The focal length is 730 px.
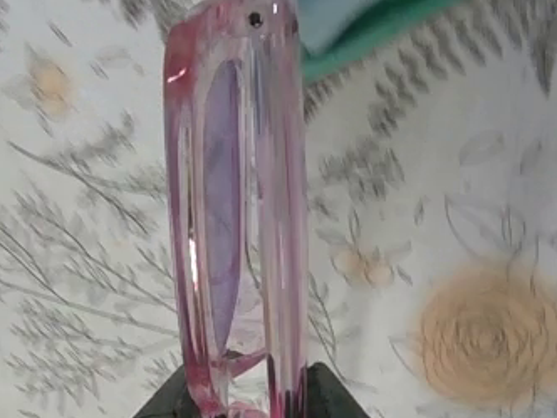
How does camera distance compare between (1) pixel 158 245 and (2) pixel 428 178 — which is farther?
(1) pixel 158 245

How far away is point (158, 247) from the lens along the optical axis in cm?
22.9

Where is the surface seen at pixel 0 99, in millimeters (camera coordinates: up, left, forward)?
(34, 87, 229)

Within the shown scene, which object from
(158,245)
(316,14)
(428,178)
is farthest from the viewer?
(158,245)

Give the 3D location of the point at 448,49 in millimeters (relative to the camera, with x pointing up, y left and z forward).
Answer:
(42, -45, 201)

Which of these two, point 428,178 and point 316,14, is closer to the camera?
point 316,14

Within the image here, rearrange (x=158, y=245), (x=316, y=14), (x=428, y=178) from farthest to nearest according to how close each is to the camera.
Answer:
(x=158, y=245) > (x=428, y=178) > (x=316, y=14)

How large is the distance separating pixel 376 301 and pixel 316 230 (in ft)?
0.093

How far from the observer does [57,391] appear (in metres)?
0.248

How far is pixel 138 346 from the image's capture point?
0.239 m

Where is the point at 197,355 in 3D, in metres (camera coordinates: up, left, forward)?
(-0.025, 0.014, 0.121)

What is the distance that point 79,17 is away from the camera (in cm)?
21.8

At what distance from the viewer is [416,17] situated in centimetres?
18.6

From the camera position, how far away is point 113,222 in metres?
0.231

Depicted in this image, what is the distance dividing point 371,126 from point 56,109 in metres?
0.097

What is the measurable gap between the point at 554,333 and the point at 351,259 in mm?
63

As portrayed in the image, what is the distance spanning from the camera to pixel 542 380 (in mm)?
215

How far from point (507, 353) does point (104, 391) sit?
13.3cm

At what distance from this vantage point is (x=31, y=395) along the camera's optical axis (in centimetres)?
25.1

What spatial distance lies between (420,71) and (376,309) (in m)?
0.070

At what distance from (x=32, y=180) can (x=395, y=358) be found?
128mm

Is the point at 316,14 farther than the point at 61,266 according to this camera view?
No

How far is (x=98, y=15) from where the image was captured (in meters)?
0.217
